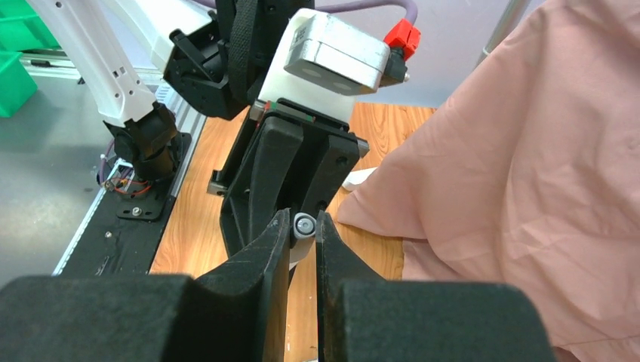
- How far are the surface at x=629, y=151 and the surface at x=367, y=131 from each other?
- roughly 46.1 cm
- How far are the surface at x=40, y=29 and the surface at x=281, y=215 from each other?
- roughly 96.7 cm
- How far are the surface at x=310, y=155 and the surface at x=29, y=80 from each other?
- roughly 79.3 cm
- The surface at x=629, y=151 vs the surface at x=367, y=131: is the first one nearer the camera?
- yes
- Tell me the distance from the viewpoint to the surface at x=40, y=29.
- 76.1 cm.
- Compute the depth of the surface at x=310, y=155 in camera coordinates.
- Estimated at 18.9 cm.
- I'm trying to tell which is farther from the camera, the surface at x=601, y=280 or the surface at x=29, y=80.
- That would be the surface at x=29, y=80.
